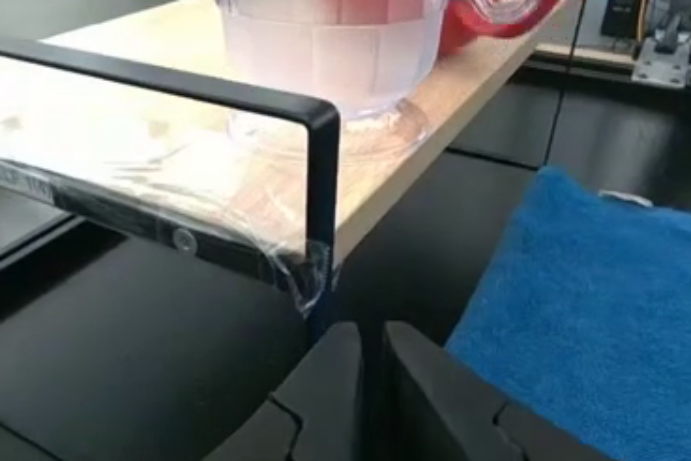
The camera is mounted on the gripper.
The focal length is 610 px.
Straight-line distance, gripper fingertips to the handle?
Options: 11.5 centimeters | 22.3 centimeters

11.5 centimeters

